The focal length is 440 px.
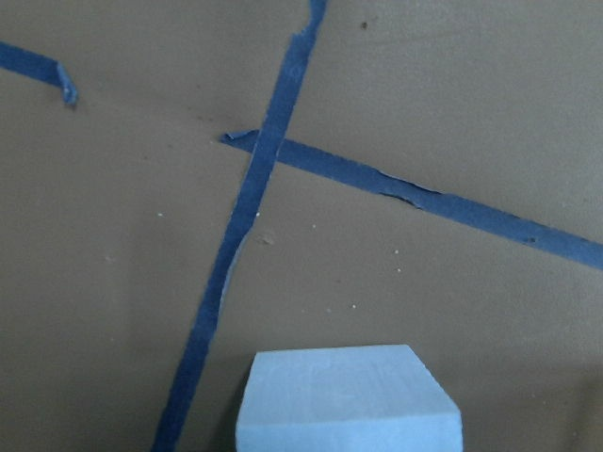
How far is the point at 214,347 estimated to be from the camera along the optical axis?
0.584ft

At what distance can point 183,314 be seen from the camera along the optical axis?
178 mm

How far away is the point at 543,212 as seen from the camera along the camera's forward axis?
176 mm

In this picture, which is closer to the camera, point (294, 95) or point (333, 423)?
point (333, 423)

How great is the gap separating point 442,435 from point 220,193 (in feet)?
0.38

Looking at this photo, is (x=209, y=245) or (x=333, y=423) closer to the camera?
(x=333, y=423)

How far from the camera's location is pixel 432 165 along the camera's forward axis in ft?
0.58

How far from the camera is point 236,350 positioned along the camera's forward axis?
0.585ft

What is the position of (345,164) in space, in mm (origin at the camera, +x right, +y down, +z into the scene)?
(17, -24, 176)

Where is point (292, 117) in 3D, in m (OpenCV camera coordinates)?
(-0.004, -0.043, 0.175)

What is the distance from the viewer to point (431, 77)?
174 mm

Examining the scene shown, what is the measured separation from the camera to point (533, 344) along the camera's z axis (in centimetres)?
17.8

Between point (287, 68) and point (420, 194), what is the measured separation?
0.242ft

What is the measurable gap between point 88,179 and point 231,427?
11.7 centimetres

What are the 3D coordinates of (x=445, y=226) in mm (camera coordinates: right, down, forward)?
(58, 1, 176)

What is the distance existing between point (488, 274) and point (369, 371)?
6.6 cm

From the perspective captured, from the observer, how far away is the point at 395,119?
175 mm

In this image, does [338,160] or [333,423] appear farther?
[338,160]

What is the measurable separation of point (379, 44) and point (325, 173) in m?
0.06

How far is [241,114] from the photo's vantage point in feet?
0.57
